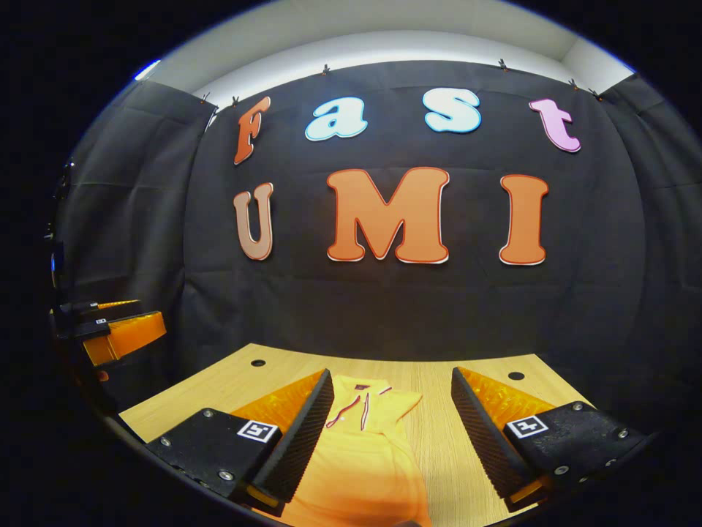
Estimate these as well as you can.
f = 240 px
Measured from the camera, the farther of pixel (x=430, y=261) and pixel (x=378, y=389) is pixel (x=430, y=261).
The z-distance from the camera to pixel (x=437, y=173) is 22.4 in.
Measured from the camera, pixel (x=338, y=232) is 26.8 in away.
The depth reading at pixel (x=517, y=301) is 22.2 in.
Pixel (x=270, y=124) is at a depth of 27.7 in.
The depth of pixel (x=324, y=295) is 29.0 in.
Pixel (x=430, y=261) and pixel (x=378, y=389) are 16.3 in apart.
